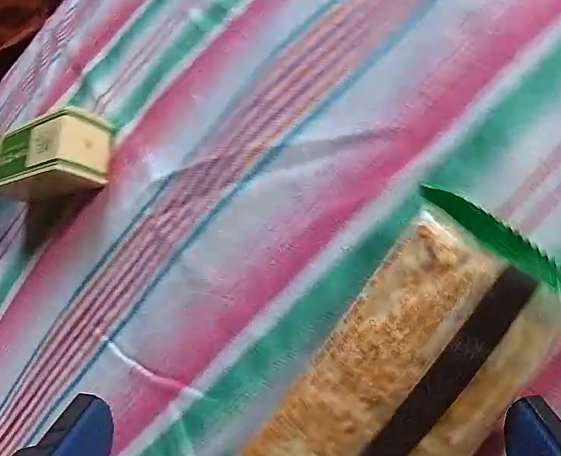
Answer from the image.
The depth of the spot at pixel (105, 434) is 0.104 metres.
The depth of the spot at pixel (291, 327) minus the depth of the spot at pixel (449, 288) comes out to 0.046 metres.
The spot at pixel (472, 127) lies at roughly 0.135 metres from the camera.
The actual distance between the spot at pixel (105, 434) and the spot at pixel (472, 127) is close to 0.135 metres.
